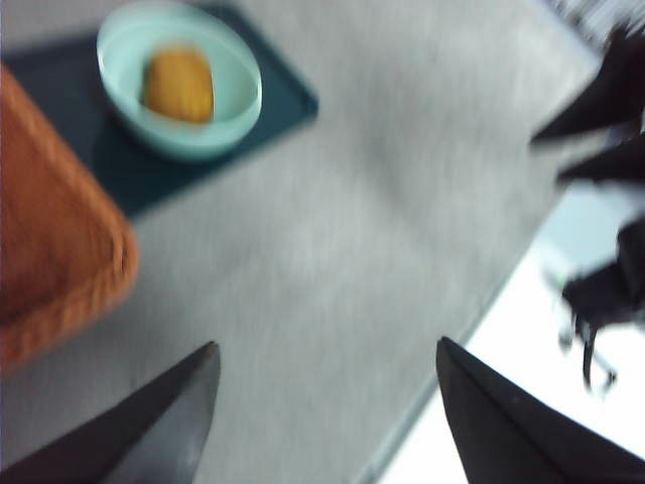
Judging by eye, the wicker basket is 292 millimetres from the camera.
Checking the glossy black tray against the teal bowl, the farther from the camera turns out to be the glossy black tray.
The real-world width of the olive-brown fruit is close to 51 millimetres.
